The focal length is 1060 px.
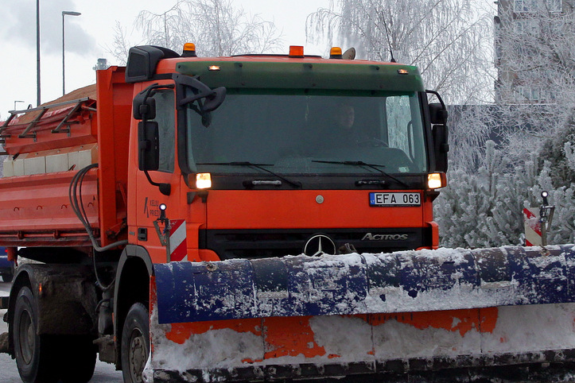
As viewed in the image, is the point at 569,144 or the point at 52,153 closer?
the point at 52,153

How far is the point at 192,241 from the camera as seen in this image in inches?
278

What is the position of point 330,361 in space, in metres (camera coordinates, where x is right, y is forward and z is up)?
(0.27, 6.82, -1.09)

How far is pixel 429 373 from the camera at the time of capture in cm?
695

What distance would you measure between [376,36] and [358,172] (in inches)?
871

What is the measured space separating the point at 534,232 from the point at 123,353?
370 inches

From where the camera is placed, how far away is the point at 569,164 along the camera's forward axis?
18373mm

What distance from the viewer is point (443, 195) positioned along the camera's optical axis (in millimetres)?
21313

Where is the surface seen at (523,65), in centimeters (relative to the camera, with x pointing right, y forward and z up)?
(505, 2263, 270)

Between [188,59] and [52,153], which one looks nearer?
[188,59]

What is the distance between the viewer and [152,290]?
22.1 feet

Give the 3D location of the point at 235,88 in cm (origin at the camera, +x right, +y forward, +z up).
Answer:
(-36, 740, 72)

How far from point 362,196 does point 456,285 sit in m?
0.98

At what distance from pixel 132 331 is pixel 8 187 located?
3.70 m

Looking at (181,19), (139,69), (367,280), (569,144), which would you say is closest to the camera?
(367,280)

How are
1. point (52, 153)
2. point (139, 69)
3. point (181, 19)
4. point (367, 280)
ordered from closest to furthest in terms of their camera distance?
1. point (367, 280)
2. point (139, 69)
3. point (52, 153)
4. point (181, 19)

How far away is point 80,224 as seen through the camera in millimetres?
8834

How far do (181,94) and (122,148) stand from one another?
1.28m

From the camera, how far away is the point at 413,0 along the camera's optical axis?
28.8m

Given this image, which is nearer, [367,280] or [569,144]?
[367,280]

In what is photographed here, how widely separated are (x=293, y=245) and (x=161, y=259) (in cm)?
91

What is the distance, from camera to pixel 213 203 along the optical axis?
279 inches

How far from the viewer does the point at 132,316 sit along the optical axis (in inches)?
301
